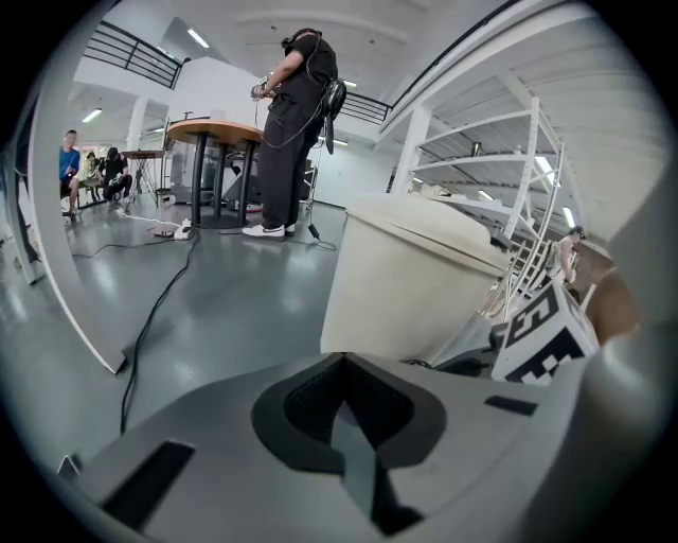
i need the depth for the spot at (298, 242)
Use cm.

Around 121.6 centimeters.

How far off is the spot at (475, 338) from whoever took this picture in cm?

Around 63.5 centimeters.

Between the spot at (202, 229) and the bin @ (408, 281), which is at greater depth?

The spot at (202, 229).

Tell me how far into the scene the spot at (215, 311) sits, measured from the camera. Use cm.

Around 42.9 centimeters.

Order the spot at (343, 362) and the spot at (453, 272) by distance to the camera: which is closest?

The spot at (343, 362).

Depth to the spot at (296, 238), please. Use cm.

Around 129.9 centimeters.

